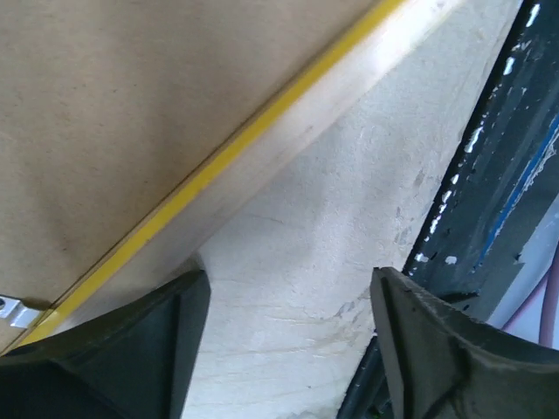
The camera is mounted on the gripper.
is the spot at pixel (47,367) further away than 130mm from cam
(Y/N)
N.
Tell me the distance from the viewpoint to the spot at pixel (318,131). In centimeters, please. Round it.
14
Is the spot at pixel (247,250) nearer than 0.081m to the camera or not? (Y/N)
N.
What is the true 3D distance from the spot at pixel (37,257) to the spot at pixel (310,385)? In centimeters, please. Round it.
19
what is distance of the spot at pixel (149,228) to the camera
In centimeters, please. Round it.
13
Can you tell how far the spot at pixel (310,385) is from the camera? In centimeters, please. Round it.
25
